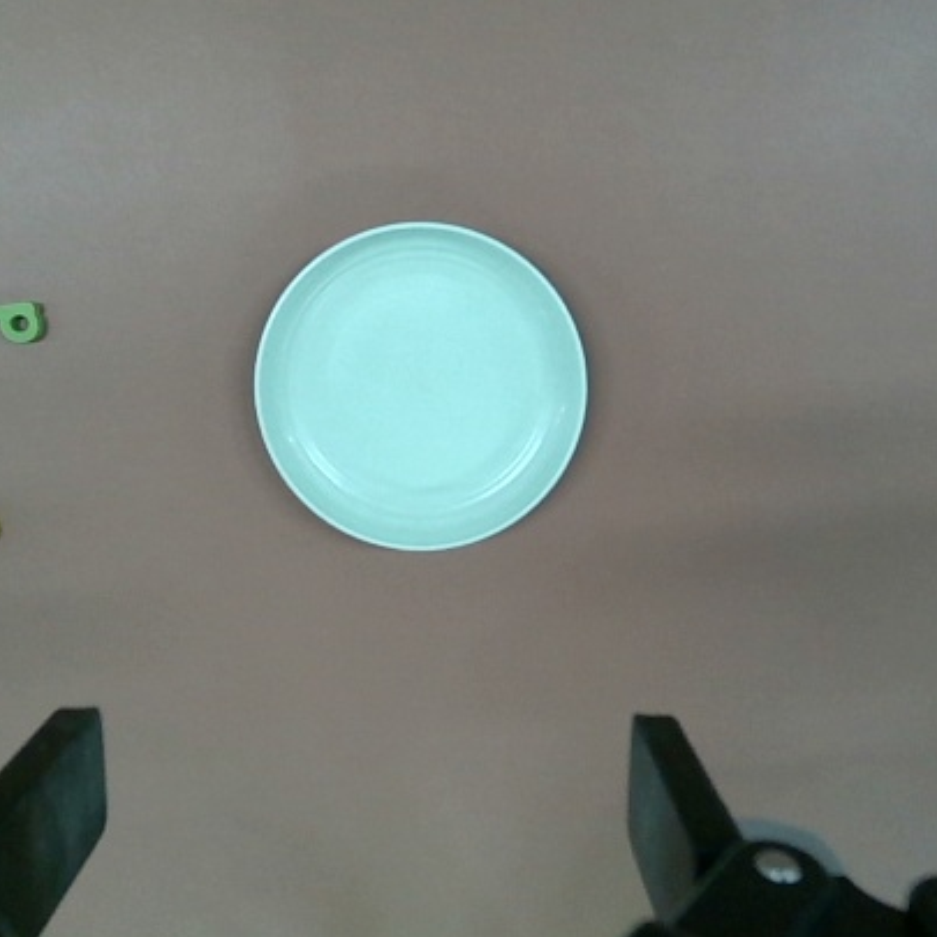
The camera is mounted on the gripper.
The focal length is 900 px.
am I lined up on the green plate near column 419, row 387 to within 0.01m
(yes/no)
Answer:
no
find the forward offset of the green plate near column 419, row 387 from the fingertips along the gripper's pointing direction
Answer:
0.397m
